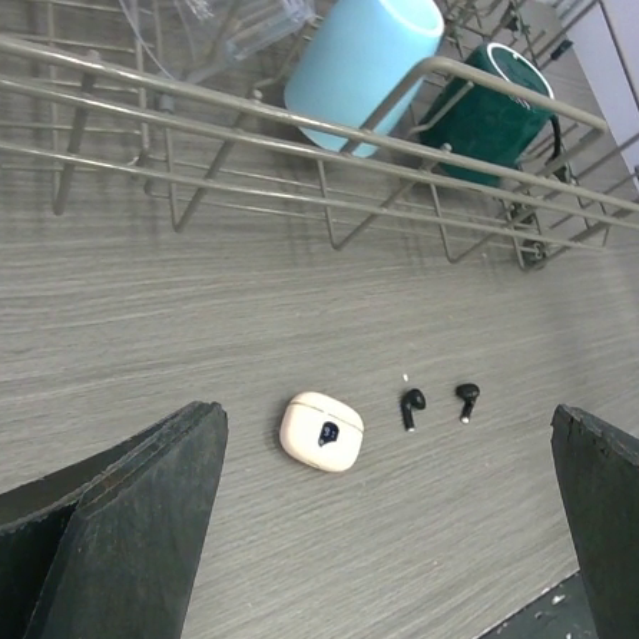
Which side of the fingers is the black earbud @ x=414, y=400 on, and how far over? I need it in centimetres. right by 1.4 cm
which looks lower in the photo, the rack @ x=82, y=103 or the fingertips the fingertips
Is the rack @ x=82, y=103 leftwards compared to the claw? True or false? true
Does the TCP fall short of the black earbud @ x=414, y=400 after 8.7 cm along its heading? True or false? true
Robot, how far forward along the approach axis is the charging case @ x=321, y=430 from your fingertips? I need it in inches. 3.9 in
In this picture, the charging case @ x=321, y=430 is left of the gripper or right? left
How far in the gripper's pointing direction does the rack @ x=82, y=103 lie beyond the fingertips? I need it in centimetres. 12.5 cm
